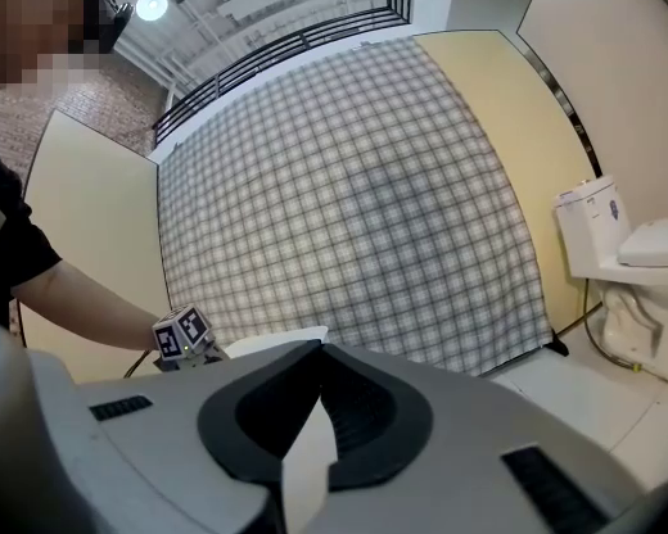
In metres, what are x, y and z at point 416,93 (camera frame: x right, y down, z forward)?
(0.396, -0.797, 0.657)

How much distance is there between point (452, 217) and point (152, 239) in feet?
5.532

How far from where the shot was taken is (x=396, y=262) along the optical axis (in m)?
0.719

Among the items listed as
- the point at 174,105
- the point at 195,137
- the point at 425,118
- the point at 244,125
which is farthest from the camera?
the point at 174,105

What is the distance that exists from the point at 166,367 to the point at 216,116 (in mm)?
1328

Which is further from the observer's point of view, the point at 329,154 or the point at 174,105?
the point at 174,105

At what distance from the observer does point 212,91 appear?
5.848ft

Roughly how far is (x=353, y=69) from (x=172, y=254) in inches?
58.74

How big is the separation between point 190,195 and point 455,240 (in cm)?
137.3

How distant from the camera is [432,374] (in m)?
0.072

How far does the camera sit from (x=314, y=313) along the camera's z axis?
784mm

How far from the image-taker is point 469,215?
0.655 metres

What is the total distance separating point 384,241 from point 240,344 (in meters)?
0.668

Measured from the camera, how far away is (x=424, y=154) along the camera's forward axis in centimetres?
67.7

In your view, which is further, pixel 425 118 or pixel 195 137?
pixel 195 137

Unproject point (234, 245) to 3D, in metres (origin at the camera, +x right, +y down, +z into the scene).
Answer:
(-0.475, -0.095, 0.856)

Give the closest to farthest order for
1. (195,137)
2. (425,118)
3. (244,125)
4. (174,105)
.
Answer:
(425,118)
(244,125)
(195,137)
(174,105)

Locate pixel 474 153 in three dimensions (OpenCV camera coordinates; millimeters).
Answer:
(600, -463, 632)

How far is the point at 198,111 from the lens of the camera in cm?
183.4

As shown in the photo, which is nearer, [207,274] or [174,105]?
[207,274]

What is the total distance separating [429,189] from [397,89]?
53.2cm

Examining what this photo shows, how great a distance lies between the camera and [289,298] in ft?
2.632

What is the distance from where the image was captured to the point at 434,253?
690 millimetres
